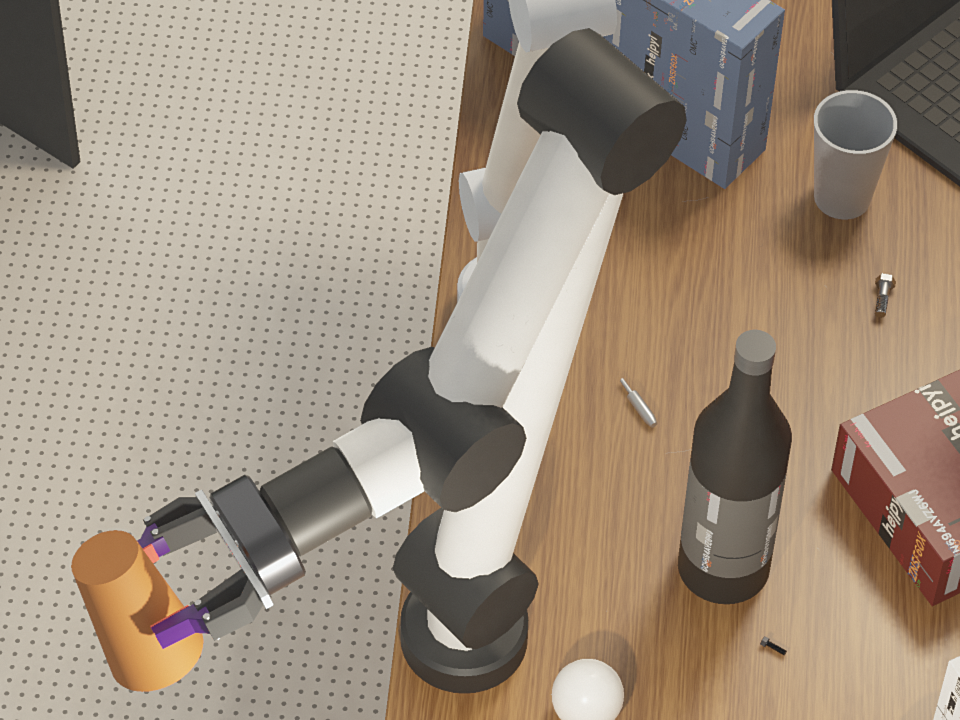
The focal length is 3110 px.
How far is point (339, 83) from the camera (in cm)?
392.1
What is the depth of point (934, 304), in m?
2.72
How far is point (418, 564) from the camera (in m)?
2.41
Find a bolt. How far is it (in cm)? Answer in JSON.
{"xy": [883, 293], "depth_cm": 270.8}
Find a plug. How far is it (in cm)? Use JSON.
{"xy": [640, 405], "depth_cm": 263.6}
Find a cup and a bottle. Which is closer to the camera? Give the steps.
Cup: at (131, 612), depth ≈ 206.3 cm
Bottle: at (736, 481), depth ≈ 239.0 cm
Comparison: 206.3 < 239.0
Closer to the camera: cup
